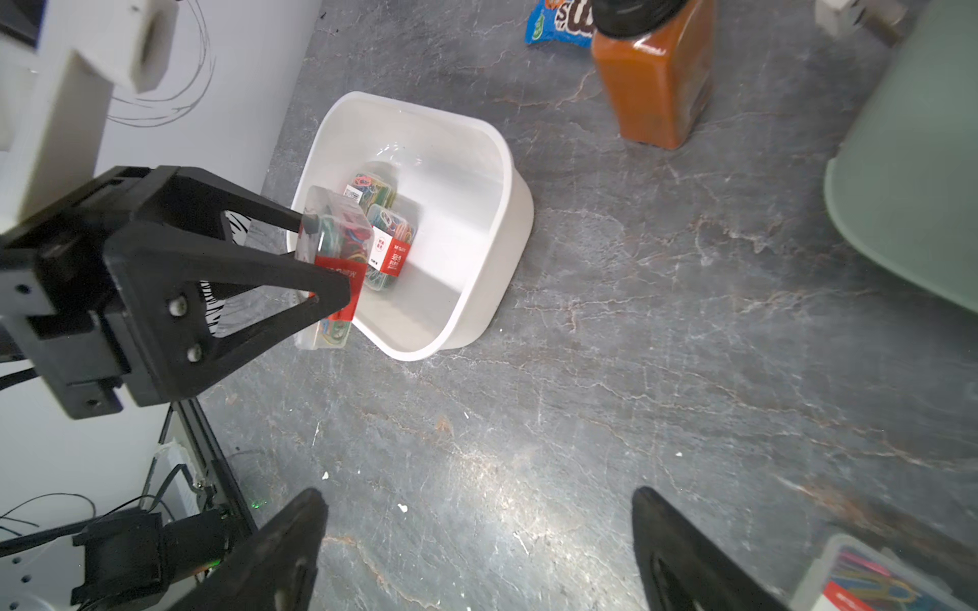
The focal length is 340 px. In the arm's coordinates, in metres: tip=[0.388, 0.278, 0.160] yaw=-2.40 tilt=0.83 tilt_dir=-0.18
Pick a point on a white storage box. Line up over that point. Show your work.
White storage box: at (463, 192)
Spot straight below the gripper: (610, 423)
Error right in the image ≈ -0.116 m
Error up in the image ≈ 0.177 m
Image right, in the arm's axes = (cos(yaw), sin(yaw)) = (cos(-2.40), sin(-2.40)) = (-0.737, -0.675)
Image up, in the arm's axes = (-sin(yaw), cos(yaw)) = (0.675, -0.737)
Move = error right × image right + error up × image up = -0.116 × (-0.737, -0.675) + 0.177 × (0.675, -0.737) = (0.205, -0.052) m
New position = tip + move = (0.388, 0.278) + (0.205, -0.052) = (0.593, 0.226) m
Length of the move = √(0.205² + (-0.052)²) = 0.211 m
Lined up to begin with (within 0.02 m)? 0.211 ≥ 0.02, so no
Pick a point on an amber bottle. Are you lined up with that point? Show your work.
Amber bottle: at (653, 36)
Spot straight below the gripper: (610, 423)
Error right in the image ≈ 0.047 m
Error up in the image ≈ 0.166 m
Image right, in the arm's axes = (cos(yaw), sin(yaw)) = (cos(-2.40), sin(-2.40)) = (-0.737, -0.675)
Image up, in the arm's axes = (-sin(yaw), cos(yaw)) = (0.675, -0.737)
Move = error right × image right + error up × image up = 0.047 × (-0.737, -0.675) + 0.166 × (0.675, -0.737) = (0.077, -0.154) m
New position = tip + move = (0.388, 0.278) + (0.077, -0.154) = (0.465, 0.124) m
Length of the move = √(0.077² + (-0.154)²) = 0.172 m
Lined up (within 0.02 m)? 0.172 ≥ 0.02, so no
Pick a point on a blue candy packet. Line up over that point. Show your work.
Blue candy packet: at (562, 22)
Spot straight below the gripper: (610, 423)
Error right in the image ≈ -0.016 m
Error up in the image ≈ 0.271 m
Image right, in the arm's axes = (cos(yaw), sin(yaw)) = (cos(-2.40), sin(-2.40)) = (-0.737, -0.675)
Image up, in the arm's axes = (-sin(yaw), cos(yaw)) = (0.675, -0.737)
Move = error right × image right + error up × image up = -0.016 × (-0.737, -0.675) + 0.271 × (0.675, -0.737) = (0.195, -0.189) m
New position = tip + move = (0.388, 0.278) + (0.195, -0.189) = (0.583, 0.089) m
Length of the move = √(0.195² + (-0.189)²) = 0.272 m
Lined up to begin with (within 0.02 m)? 0.272 ≥ 0.02, so no
